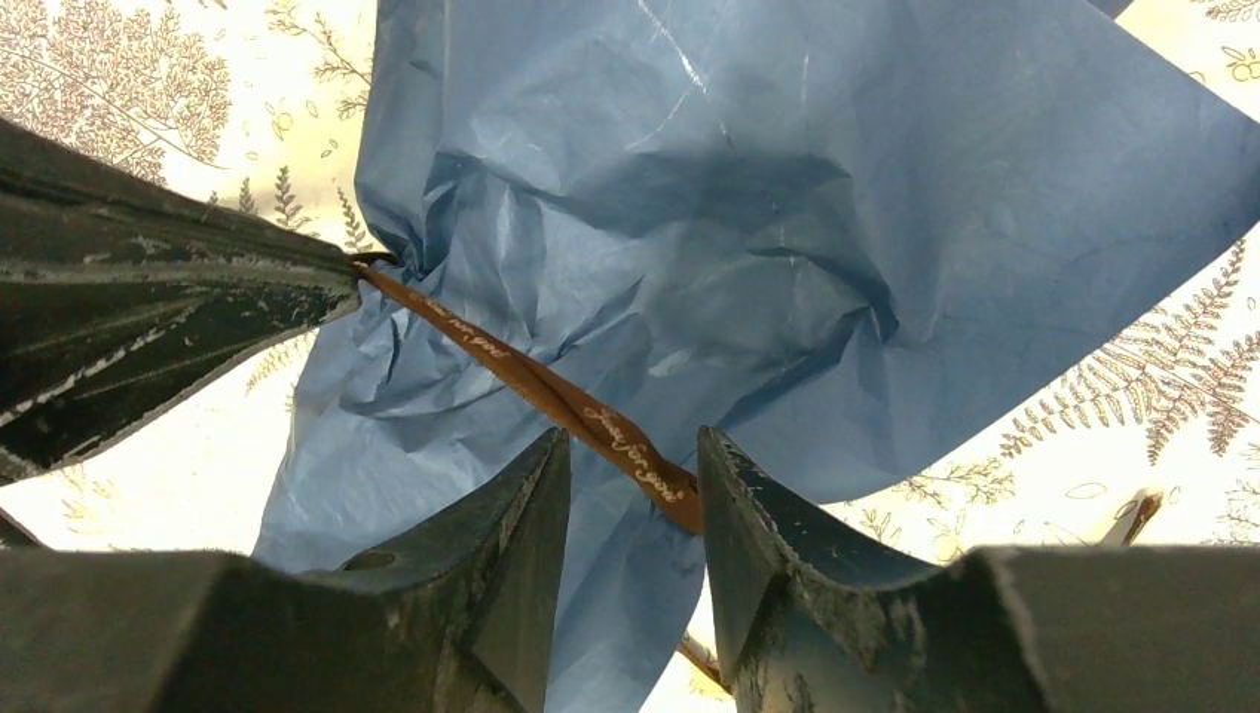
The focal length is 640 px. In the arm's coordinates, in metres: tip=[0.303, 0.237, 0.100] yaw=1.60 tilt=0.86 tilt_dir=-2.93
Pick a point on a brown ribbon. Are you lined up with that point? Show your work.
Brown ribbon: at (584, 416)
Where the gripper would land if lowered straight down: (636, 440)
Gap right in the picture ≈ -0.012 m
Gap up in the picture ≈ 0.005 m
Picture right, in the arm's axes = (cos(yaw), sin(yaw)) = (cos(1.60), sin(1.60)) = (-0.029, 1.000)
Picture up, in the arm's axes = (-sin(yaw), cos(yaw)) = (-1.000, -0.029)
Move = gap right × picture right + gap up × picture up = -0.012 × (-0.029, 1.000) + 0.005 × (-1.000, -0.029) = (-0.005, -0.012) m
Goal = tip + move = (0.303, 0.237) + (-0.005, -0.012) = (0.298, 0.225) m
Distance to move = √((-0.005)² + (-0.012)²) = 0.013 m
Lined up (within 0.02 m)? 0.013 < 0.02, so yes
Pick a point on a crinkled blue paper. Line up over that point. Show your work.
Crinkled blue paper: at (807, 214)
Where the gripper would land if lowered straight down: (636, 440)
Gap right in the picture ≈ 0.041 m
Gap up in the picture ≈ 0.052 m
Picture right, in the arm's axes = (cos(yaw), sin(yaw)) = (cos(1.60), sin(1.60)) = (-0.029, 1.000)
Picture up, in the arm's axes = (-sin(yaw), cos(yaw)) = (-1.000, -0.029)
Move = gap right × picture right + gap up × picture up = 0.041 × (-0.029, 1.000) + 0.052 × (-1.000, -0.029) = (-0.053, 0.039) m
Goal = tip + move = (0.303, 0.237) + (-0.053, 0.039) = (0.250, 0.276) m
Distance to move = √((-0.053)² + 0.039²) = 0.066 m
Lined up already (within 0.02 m)? 0.066 ≥ 0.02, so no
